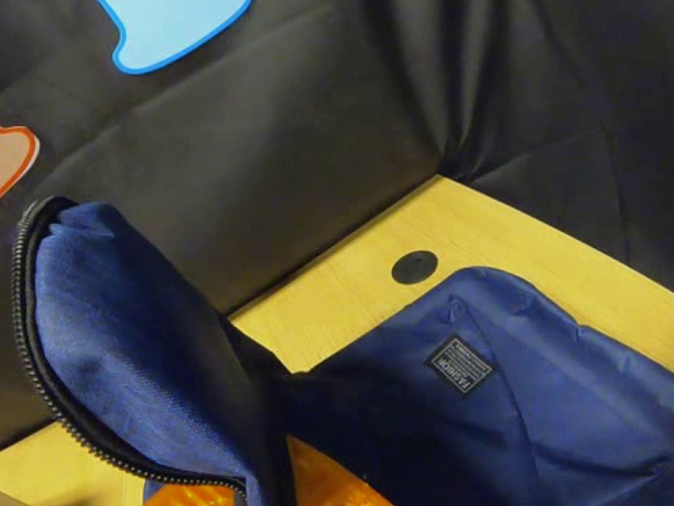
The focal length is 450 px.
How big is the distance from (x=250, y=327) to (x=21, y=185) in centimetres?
32.3

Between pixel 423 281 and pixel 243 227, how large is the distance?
0.211 meters

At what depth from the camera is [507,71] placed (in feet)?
1.618

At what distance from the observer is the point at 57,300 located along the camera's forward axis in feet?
0.290

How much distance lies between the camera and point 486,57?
478 millimetres

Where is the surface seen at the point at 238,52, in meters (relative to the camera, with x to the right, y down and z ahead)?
(-0.091, -0.228, 0.382)

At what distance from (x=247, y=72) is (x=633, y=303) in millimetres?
431

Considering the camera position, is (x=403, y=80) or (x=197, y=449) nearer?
(x=197, y=449)

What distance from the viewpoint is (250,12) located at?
366 mm

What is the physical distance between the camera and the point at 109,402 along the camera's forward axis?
8.6 centimetres

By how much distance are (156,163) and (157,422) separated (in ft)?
1.228

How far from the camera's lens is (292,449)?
0.122 metres

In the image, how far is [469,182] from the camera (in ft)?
1.934

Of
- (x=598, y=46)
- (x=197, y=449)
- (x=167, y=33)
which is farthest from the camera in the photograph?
(x=598, y=46)

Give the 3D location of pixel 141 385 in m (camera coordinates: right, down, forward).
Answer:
(-0.043, 0.034, 0.086)

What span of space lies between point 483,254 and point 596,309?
14.3cm

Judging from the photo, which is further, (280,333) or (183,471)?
(280,333)

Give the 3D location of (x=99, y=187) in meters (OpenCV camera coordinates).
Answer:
(-0.236, -0.077, 0.385)

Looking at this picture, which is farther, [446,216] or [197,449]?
[446,216]

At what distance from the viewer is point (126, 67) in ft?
1.122

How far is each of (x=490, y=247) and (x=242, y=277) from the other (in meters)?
0.292

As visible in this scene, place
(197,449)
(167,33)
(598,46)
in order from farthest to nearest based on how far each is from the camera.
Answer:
(598,46) → (167,33) → (197,449)

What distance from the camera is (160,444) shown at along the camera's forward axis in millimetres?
89
